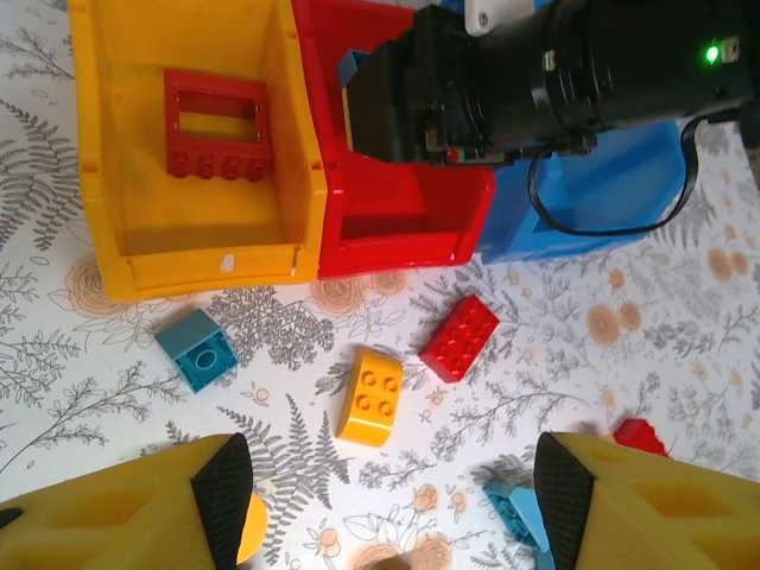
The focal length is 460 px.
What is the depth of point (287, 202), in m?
0.30
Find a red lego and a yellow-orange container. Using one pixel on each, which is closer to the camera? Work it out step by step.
Red lego: pixel (449, 353), depth ~ 33.7 cm
Yellow-orange container: pixel (170, 236), depth ~ 29.6 cm
Comparison: 29.6 < 33.7
Closer: yellow-orange container
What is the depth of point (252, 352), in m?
0.30
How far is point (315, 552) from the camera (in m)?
0.29
